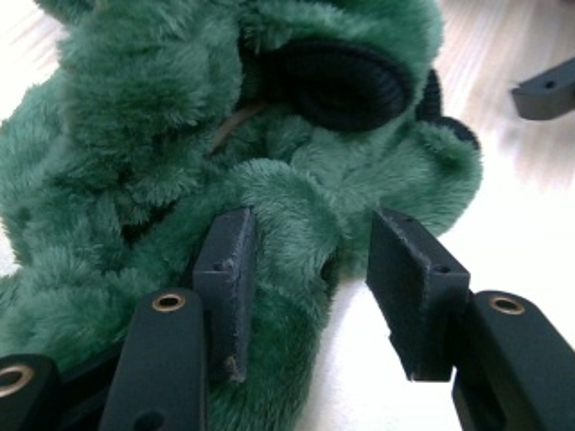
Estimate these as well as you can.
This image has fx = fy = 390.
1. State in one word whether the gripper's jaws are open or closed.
Open
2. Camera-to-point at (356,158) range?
About 120 millimeters.
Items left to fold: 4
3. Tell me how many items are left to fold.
4 items
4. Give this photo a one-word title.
Plush
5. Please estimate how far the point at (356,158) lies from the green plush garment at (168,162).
About 59 millimeters.
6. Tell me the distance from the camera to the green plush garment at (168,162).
About 85 millimeters.
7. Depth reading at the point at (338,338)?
About 128 millimeters.
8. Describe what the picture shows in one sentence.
A black two-jawed gripper is positioned over a crumpled, fuzzy green plush item with dark ribbed parts on a pale surface.
